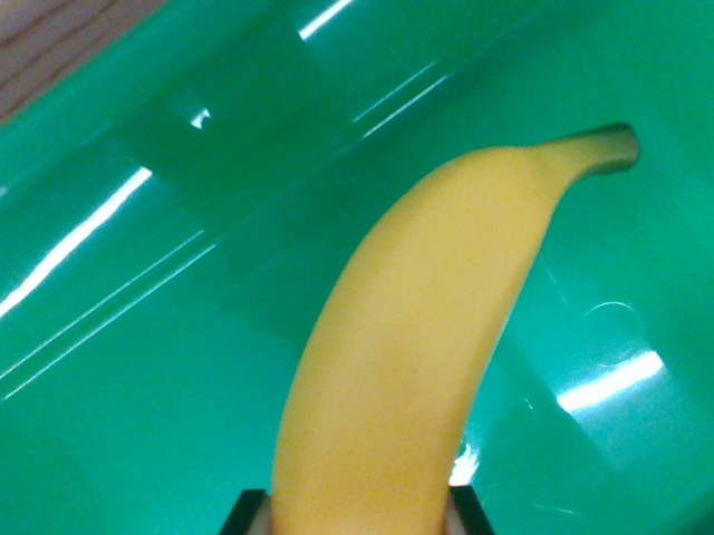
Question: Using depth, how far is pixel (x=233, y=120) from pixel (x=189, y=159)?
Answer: 21 mm

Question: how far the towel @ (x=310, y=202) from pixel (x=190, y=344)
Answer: not in view

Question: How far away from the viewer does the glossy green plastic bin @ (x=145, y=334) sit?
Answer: 250 mm

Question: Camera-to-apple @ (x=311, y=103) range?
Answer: not in this picture

